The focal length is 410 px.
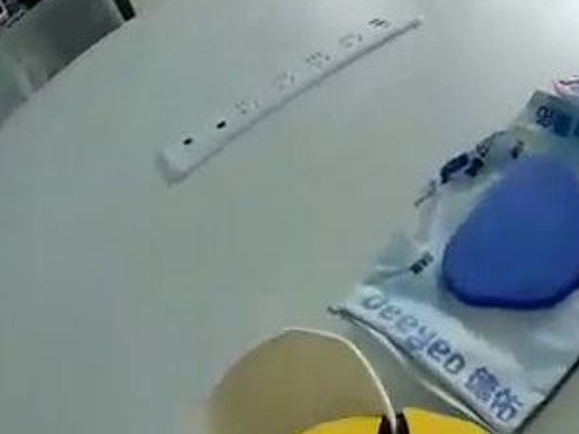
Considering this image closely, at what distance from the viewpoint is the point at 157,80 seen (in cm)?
48.1

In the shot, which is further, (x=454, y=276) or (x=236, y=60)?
(x=236, y=60)

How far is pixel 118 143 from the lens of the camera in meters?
0.415

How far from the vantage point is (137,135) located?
0.408 meters

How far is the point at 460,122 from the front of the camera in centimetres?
27.1

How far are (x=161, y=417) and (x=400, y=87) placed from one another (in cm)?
29.8

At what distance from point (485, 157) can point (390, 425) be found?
19.1 cm

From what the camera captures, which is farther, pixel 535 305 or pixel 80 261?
pixel 80 261

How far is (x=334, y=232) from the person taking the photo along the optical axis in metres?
0.249

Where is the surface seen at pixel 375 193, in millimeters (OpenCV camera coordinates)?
(54, -15, 256)

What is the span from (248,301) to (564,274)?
0.586 feet

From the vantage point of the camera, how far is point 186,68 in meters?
0.470

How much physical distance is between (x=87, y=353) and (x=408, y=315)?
229mm

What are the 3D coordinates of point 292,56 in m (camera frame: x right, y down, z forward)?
(-0.003, -0.164, 0.400)

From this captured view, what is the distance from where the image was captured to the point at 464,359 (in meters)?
0.161

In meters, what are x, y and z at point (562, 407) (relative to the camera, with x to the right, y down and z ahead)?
(0.121, 0.090, 0.142)

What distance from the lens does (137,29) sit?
0.675 metres

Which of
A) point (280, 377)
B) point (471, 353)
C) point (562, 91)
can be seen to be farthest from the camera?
point (562, 91)

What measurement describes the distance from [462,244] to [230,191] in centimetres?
17.2

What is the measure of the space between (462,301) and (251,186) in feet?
0.565

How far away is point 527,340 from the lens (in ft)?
0.535

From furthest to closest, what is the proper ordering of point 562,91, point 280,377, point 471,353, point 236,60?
point 236,60
point 562,91
point 471,353
point 280,377
